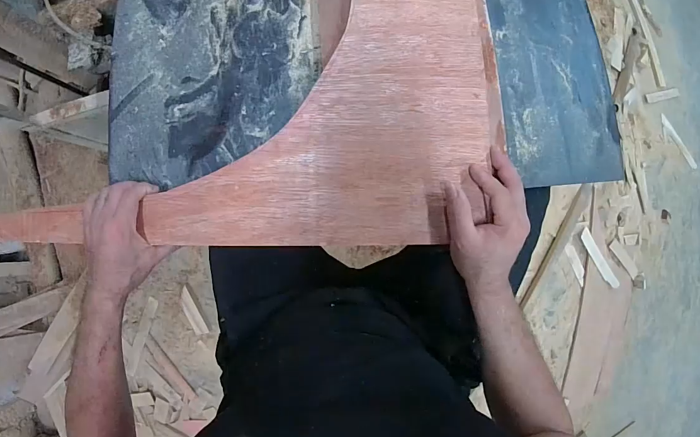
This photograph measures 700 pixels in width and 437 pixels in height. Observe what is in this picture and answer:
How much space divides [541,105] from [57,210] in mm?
632

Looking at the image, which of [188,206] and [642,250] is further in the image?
[642,250]

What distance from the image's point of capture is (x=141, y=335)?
3.485 feet

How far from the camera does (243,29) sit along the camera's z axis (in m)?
0.431

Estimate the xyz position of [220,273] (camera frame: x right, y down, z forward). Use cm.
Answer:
(-20.8, 8.9, 59.7)

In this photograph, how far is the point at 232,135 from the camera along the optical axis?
17.09 inches

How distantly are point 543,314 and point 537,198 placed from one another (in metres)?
0.856

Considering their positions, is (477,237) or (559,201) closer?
(477,237)

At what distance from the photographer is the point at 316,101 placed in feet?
1.325

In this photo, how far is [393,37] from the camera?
405 mm

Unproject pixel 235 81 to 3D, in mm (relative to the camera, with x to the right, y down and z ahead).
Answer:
(-137, -165, 432)

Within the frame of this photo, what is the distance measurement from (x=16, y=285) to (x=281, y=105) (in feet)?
3.966

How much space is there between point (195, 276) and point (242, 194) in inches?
31.79

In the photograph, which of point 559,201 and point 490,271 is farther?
point 559,201

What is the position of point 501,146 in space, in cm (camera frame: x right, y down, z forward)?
(17.6, -8.4, 42.5)

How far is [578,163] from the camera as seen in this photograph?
44.1 centimetres

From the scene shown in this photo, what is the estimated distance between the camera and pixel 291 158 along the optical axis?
405 millimetres

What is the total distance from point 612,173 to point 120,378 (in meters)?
0.669

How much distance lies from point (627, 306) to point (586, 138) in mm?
1078

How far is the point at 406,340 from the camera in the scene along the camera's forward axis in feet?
1.437

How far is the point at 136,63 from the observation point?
1.403ft
